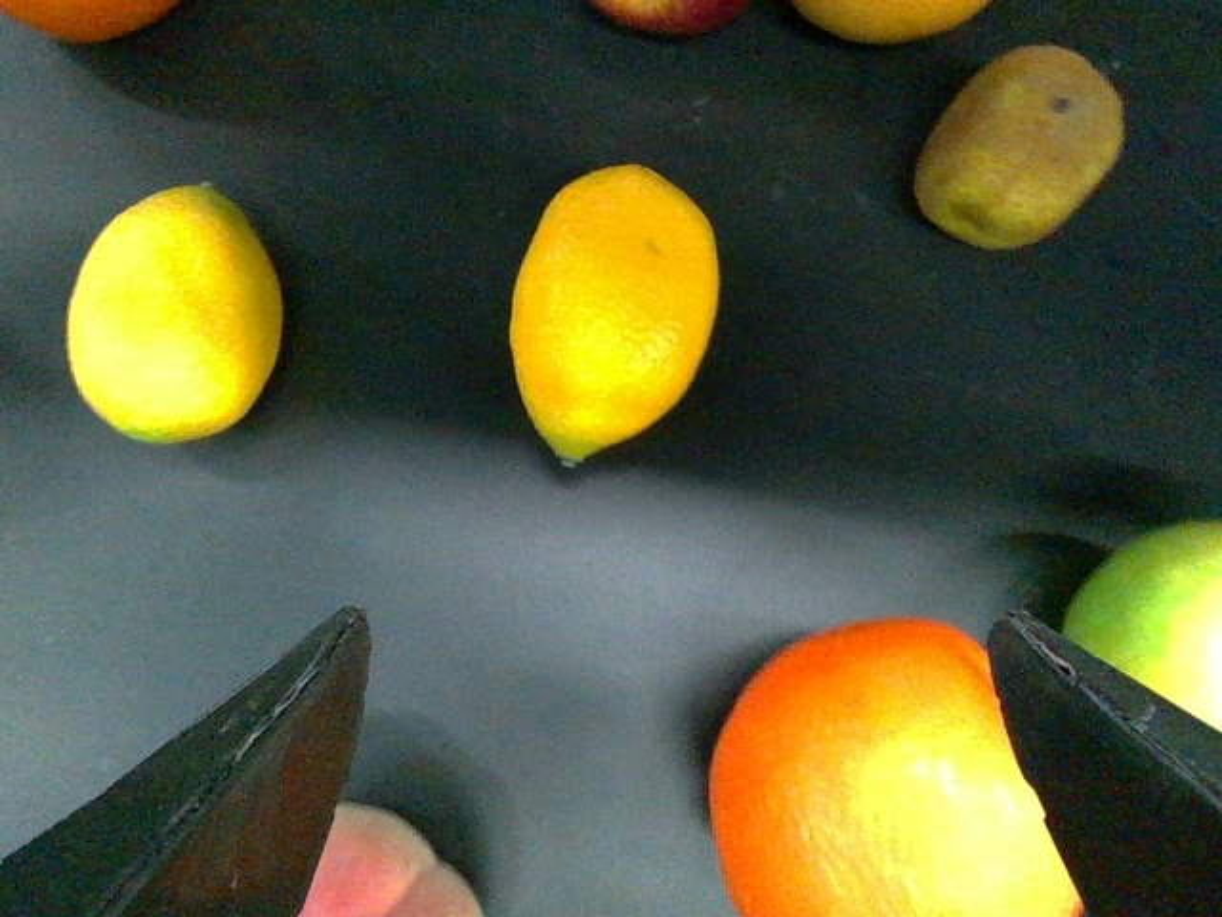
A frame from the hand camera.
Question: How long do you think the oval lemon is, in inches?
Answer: 3.4 inches

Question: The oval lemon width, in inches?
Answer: 2.2 inches

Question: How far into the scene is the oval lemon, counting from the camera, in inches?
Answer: 8.1 inches

